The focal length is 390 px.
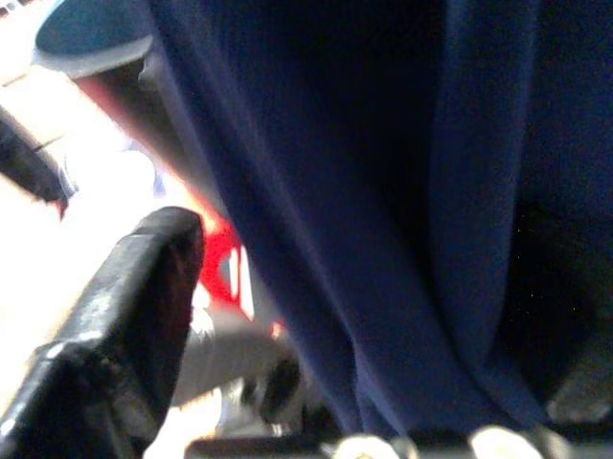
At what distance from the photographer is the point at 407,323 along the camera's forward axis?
0.262 feet

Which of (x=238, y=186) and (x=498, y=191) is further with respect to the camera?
(x=238, y=186)

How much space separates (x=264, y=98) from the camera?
0.07 metres

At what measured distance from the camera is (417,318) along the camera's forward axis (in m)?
0.08

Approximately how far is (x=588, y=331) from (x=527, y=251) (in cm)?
1.7

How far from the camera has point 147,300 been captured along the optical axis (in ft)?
0.20

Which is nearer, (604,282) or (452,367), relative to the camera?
(604,282)

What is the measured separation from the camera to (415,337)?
0.08 m

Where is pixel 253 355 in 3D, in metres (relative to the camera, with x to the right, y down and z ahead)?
(-0.059, 0.144, 0.427)

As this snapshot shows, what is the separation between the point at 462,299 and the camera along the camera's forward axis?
0.08m

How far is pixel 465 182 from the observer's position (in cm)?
6.6

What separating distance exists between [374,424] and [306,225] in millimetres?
68

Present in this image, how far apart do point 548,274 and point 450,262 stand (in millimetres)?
16

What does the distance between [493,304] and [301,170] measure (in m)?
0.04

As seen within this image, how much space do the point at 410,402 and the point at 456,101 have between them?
67 mm

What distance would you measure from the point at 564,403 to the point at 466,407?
2.5 centimetres

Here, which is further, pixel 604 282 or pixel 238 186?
pixel 238 186

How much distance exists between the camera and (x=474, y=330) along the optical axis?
78 mm

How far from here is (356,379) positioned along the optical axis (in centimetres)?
10.4

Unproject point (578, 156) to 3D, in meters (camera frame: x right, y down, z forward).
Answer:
(0.051, -0.013, 0.073)

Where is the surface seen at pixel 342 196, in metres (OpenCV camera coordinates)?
(0.007, -0.005, 0.073)
